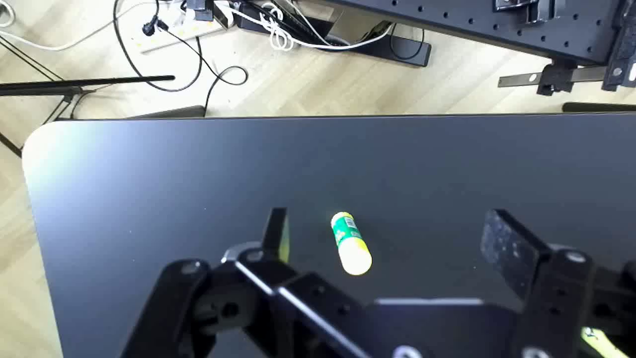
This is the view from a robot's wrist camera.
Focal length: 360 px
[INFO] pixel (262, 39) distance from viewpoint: 1.33 metres
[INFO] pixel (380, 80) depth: 1.39 metres
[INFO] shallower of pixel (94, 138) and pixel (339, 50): pixel (94, 138)
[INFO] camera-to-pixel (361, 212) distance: 0.48 metres
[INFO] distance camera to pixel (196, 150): 0.45 metres
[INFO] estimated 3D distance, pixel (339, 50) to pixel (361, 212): 1.00 metres
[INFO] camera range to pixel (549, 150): 0.48 metres
